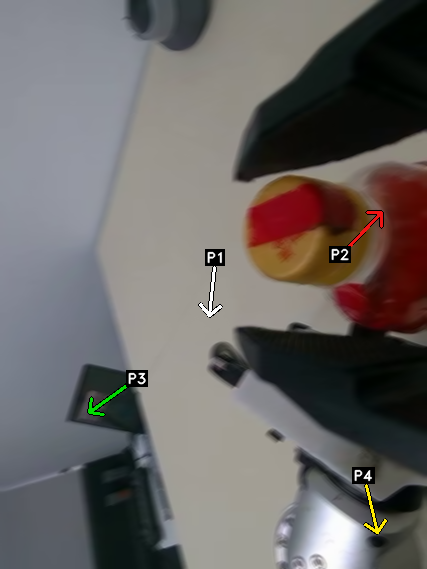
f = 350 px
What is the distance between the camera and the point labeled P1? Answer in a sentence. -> The camera sees the point labeled P1 at a depth of 17.5 inches.
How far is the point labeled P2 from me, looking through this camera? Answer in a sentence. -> The range from the camera to the point labeled P2 is 3.7 inches.
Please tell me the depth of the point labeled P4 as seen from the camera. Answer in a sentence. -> Relative to the camera, the point labeled P4 sits at a depth of 5.6 inches.
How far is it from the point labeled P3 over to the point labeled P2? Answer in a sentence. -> Between the point labeled P3 and the point labeled P2, the distance is 38.5 inches.
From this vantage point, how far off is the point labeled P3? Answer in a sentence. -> The camera sees the point labeled P3 at a depth of 36.6 inches.
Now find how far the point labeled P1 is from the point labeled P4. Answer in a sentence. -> The distance of the point labeled P4 from the point labeled P1 is about 12.5 inches.
